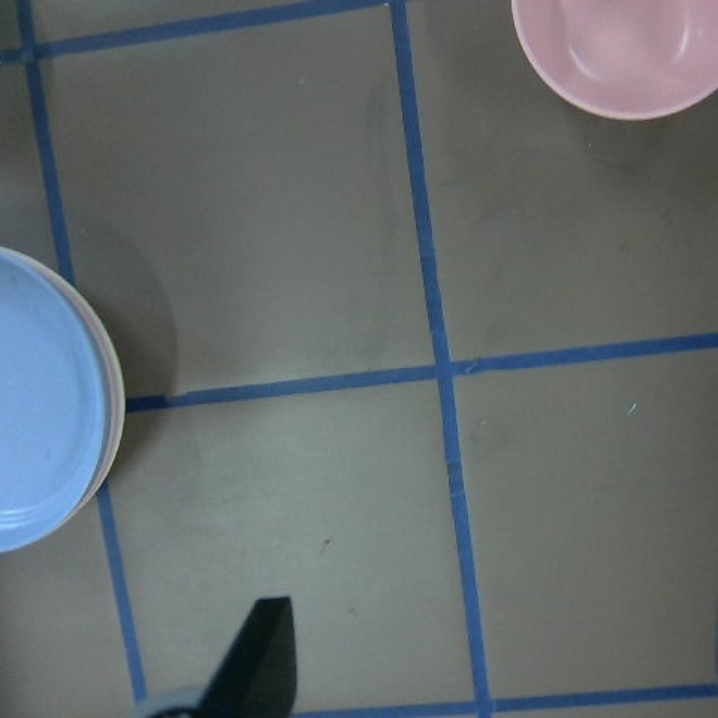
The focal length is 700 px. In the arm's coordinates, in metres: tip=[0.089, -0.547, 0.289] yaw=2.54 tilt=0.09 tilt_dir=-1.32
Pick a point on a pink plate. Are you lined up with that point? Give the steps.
Pink plate: at (621, 59)
Spot straight below the gripper: (502, 423)
Gap right in the picture ≈ 0.076 m
Gap up in the picture ≈ 0.225 m
Picture right, in the arm's axes = (cos(yaw), sin(yaw)) = (cos(2.54), sin(2.54)) = (-0.824, 0.566)
Picture up, in the arm's axes = (-sin(yaw), cos(yaw)) = (-0.566, -0.824)
Move = gap right × picture right + gap up × picture up = 0.076 × (-0.824, 0.566) + 0.225 × (-0.566, -0.824) = (-0.190, -0.142) m
Target = tip + move = (0.089, -0.547) + (-0.190, -0.142) = (-0.101, -0.689) m
Length of the move = √((-0.190)² + (-0.142)²) = 0.237 m
Lined up (within 0.02 m)? 0.237 ≥ 0.02, so no
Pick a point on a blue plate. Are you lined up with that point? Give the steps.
Blue plate: at (39, 403)
Spot straight below the gripper: (502, 423)
Gap right in the picture ≈ -0.312 m
Gap up in the picture ≈ 0.019 m
Picture right, in the arm's axes = (cos(yaw), sin(yaw)) = (cos(2.54), sin(2.54)) = (-0.824, 0.566)
Picture up, in the arm's axes = (-sin(yaw), cos(yaw)) = (-0.566, -0.824)
Move = gap right × picture right + gap up × picture up = -0.312 × (-0.824, 0.566) + 0.019 × (-0.566, -0.824) = (0.246, -0.192) m
Target = tip + move = (0.089, -0.547) + (0.246, -0.192) = (0.335, -0.739) m
Length of the move = √(0.246² + (-0.192)²) = 0.312 m
Lined up (within 0.02 m)? 0.312 ≥ 0.02, so no
